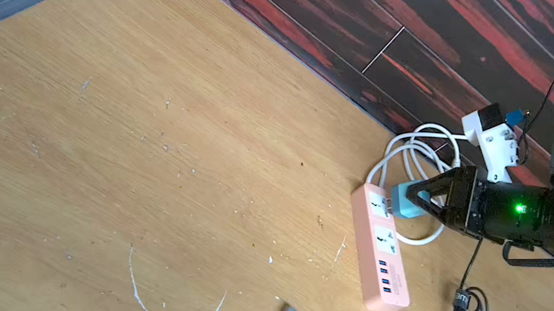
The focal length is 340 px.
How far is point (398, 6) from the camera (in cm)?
52.7
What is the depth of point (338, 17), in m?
0.559
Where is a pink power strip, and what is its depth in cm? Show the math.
Pixel: (376, 243)
Endpoints: (357, 251), (398, 244)
Size in the image = √((398 - 357)² + (251 - 244)²) = 42 px
Actual size ≈ 5.7 cm
Distance from the camera = focal length × actual size / size in the image = 340 × 5.7 / 42 = 46.1 cm
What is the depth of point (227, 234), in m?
0.367
